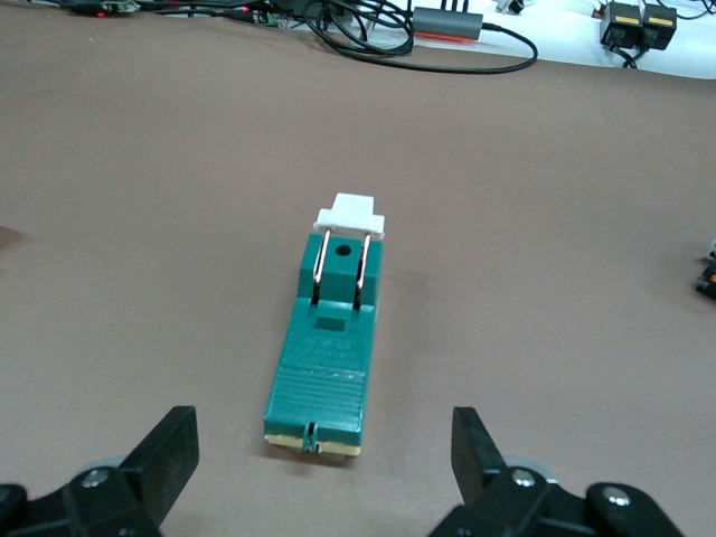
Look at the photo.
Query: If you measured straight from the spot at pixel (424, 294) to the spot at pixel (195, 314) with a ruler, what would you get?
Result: Around 0.140 m.
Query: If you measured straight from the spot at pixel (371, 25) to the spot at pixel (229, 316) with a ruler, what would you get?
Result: Around 0.505 m.
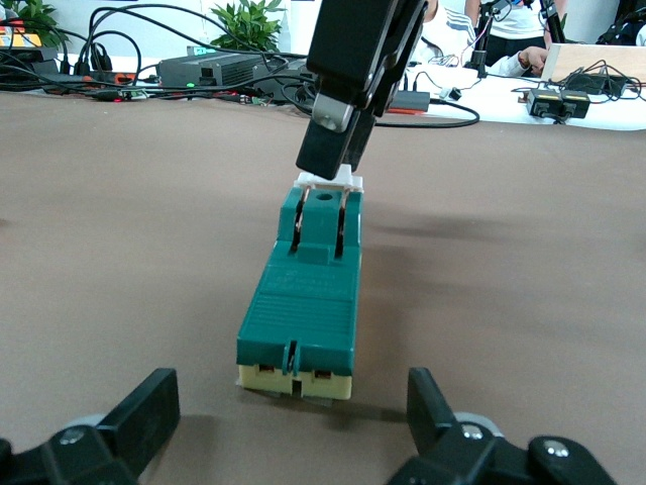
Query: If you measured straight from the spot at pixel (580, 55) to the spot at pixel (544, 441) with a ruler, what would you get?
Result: Around 1.192 m.
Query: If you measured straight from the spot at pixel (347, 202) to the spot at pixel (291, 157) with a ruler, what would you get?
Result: Around 0.223 m.
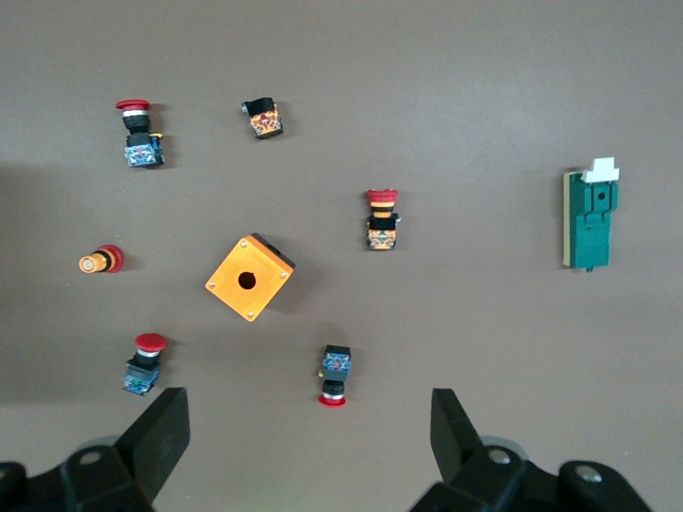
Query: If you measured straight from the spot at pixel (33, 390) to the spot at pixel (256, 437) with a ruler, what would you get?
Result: Around 0.328 m.
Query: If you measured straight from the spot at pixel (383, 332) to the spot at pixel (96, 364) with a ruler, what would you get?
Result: Around 0.408 m.
